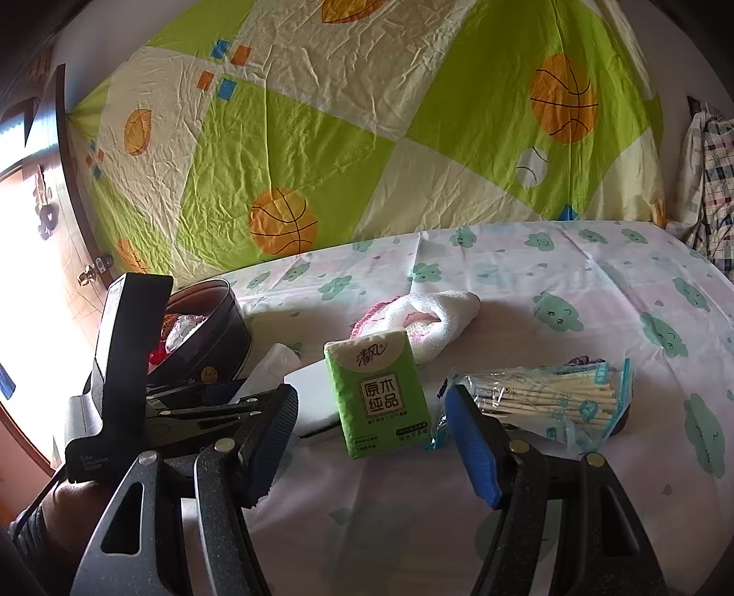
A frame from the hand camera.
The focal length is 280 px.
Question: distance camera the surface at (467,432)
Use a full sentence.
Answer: The surface at (467,432) lies at roughly 89 mm from the camera.

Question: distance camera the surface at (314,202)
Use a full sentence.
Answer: The surface at (314,202) lies at roughly 458 mm from the camera.

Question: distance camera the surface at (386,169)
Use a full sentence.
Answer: The surface at (386,169) lies at roughly 411 mm from the camera.

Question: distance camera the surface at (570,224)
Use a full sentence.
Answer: The surface at (570,224) lies at roughly 363 mm from the camera.

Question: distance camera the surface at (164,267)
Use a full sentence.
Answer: The surface at (164,267) lies at roughly 606 mm from the camera.

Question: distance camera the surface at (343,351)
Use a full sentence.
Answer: The surface at (343,351) lies at roughly 154 mm from the camera.

